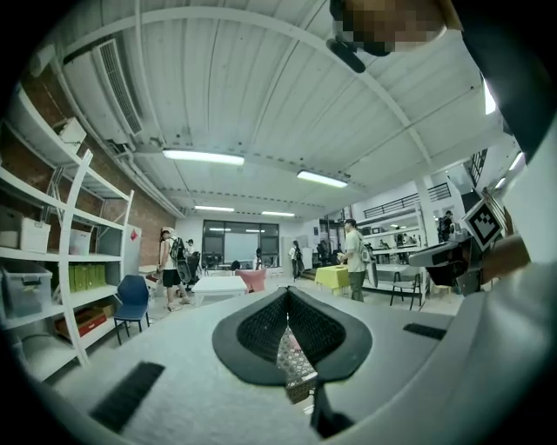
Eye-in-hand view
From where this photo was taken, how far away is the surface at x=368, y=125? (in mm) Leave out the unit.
1482
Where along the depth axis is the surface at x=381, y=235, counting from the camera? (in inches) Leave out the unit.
103.1
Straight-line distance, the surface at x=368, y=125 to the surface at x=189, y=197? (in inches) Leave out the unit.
174.5
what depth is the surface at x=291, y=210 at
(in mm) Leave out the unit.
4965
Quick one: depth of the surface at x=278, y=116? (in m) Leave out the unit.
1.472
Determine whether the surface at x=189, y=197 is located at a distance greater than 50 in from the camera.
Yes
